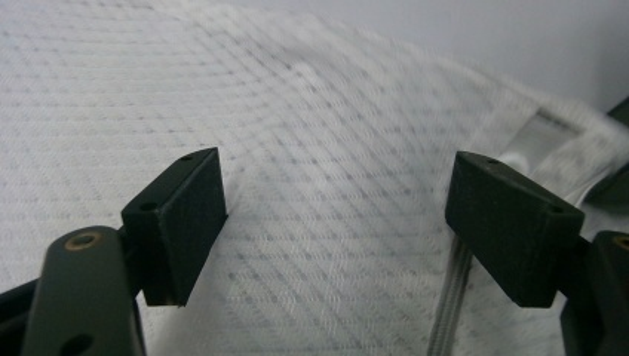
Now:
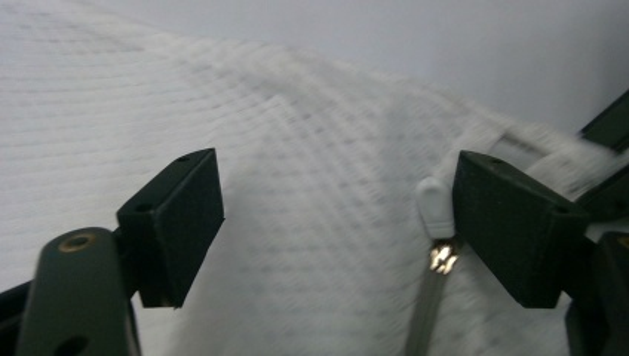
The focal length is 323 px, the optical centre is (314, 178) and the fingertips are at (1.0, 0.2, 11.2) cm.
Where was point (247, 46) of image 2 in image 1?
[270, 14]
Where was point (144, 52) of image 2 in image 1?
[155, 11]
